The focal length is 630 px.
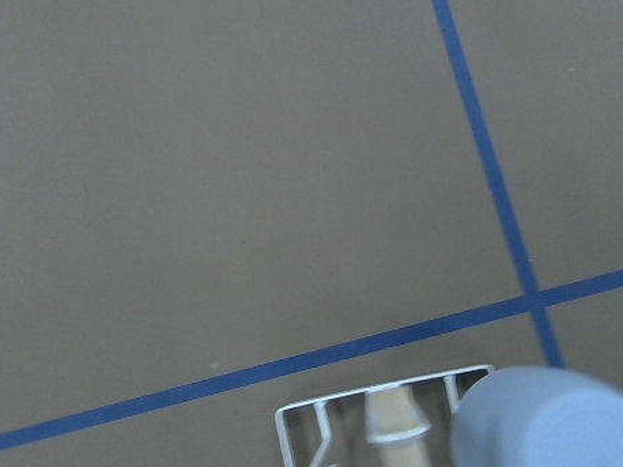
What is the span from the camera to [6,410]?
41.4cm

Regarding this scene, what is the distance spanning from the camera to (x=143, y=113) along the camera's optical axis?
42.0 centimetres

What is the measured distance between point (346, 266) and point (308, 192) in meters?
0.053

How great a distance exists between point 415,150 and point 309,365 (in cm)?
15.0

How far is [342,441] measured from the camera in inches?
15.13

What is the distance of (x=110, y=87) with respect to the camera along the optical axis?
0.424 m

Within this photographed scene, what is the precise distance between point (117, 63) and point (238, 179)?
113mm

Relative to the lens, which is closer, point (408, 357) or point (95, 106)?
point (408, 357)

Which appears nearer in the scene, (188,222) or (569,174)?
(569,174)

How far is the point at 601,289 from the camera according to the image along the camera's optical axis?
0.371 m

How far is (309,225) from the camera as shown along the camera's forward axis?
399 mm

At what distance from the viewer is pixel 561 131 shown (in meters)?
0.384

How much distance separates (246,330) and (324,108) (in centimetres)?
14.9

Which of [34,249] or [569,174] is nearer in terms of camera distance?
[569,174]

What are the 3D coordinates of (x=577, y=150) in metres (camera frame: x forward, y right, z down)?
(0.382, 0.163, -0.051)

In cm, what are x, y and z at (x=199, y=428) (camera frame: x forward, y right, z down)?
(39.7, -7.0, 12.2)

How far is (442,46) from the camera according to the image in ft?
1.306

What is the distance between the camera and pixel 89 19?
43.0cm

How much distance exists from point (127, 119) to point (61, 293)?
0.121m

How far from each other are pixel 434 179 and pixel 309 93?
0.097 meters

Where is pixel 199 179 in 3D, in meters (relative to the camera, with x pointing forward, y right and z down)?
(0.411, -0.072, -0.035)
